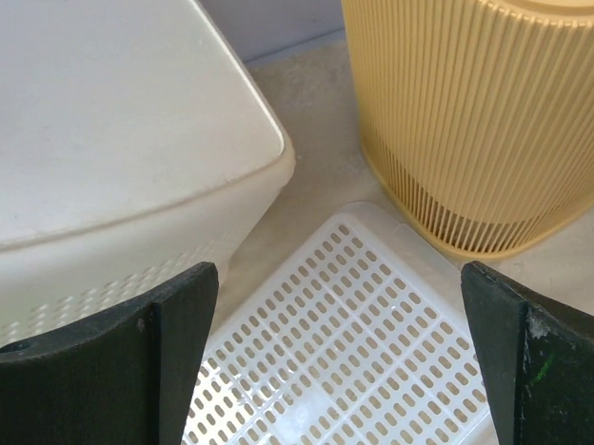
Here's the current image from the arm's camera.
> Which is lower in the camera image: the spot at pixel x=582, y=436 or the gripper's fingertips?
The spot at pixel x=582, y=436.
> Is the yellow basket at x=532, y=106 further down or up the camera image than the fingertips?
Up.
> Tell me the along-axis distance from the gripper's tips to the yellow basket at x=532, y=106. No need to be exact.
Around 9 centimetres.
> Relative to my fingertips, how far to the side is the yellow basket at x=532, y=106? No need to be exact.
9 centimetres to the right.
